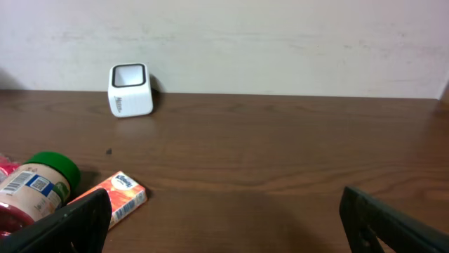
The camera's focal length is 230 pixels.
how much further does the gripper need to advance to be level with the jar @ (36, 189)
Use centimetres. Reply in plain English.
Looks like 11.6 centimeters.
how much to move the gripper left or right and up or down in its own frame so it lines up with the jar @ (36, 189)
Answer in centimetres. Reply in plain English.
Move the gripper 19.8 centimeters to the left and 9.0 centimeters down.
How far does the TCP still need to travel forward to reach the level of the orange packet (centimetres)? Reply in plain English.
About 14.9 centimeters along the axis.
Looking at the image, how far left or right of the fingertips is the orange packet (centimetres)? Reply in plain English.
For the orange packet: 12.1 centimeters to the left.
